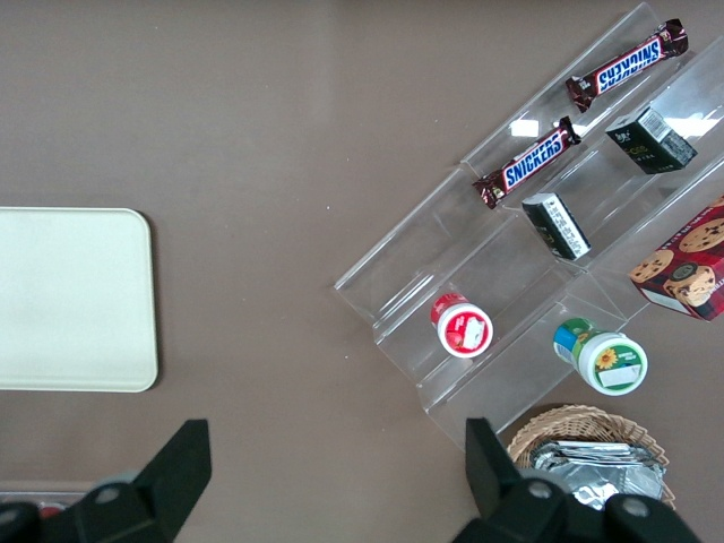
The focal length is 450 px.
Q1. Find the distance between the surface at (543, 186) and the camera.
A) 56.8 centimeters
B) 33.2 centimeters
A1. A

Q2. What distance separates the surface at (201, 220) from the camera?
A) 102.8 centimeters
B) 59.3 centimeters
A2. B

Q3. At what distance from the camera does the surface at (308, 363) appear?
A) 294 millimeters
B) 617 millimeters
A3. B

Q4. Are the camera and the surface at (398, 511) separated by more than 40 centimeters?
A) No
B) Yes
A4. B

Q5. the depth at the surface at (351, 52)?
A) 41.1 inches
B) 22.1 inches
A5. B

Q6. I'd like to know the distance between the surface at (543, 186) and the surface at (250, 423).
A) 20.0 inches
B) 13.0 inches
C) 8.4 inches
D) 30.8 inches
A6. A

